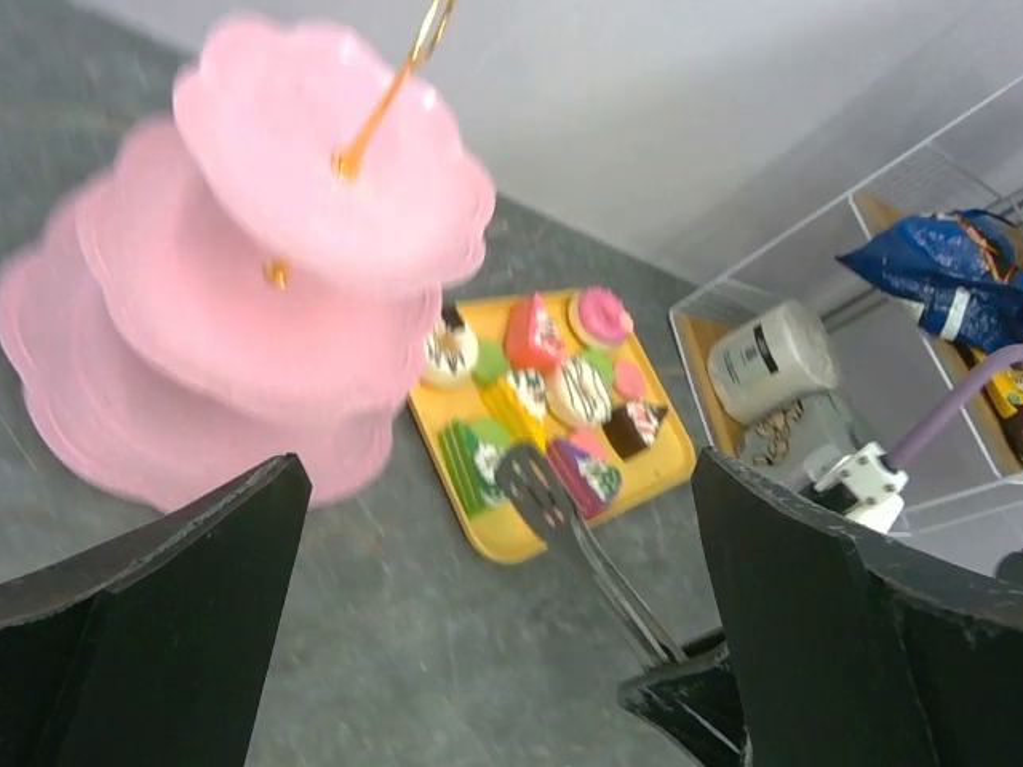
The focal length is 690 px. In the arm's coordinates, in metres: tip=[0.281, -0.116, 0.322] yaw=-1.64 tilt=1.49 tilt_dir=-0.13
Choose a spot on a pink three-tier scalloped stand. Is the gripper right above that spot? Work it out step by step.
Pink three-tier scalloped stand: pixel (199, 371)
Going straight down, the gripper lands at: (157, 692)
Error right in the picture ~ -0.039 m, after correcting for the viewing angle (in raw pixels, the point is right of the landing spot)
Error up in the picture ~ 0.129 m
Picture right, in the arm's axes = (cos(yaw), sin(yaw)) = (cos(-1.64), sin(-1.64)) = (-0.069, -0.998)
Picture up, in the arm's axes = (-sin(yaw), cos(yaw)) = (0.998, -0.069)
Move = error right * picture right + error up * picture up = -0.039 * (-0.069, -0.998) + 0.129 * (0.998, -0.069) = (0.131, 0.030) m
New position = tip + move = (0.281, -0.116) + (0.131, 0.030) = (0.412, -0.086) m
Length of the move = sqrt(0.131**2 + 0.030**2) = 0.134 m
Lined up (within 0.02 m)? 0.134 >= 0.02, so no
